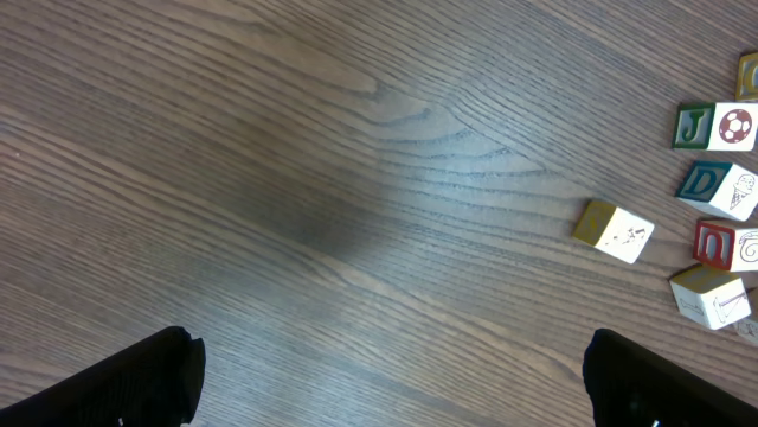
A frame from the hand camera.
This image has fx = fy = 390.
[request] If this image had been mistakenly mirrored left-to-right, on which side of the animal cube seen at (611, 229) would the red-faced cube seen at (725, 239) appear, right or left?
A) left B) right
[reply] A
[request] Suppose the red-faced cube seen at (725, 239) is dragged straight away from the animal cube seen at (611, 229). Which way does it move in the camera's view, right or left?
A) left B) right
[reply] B
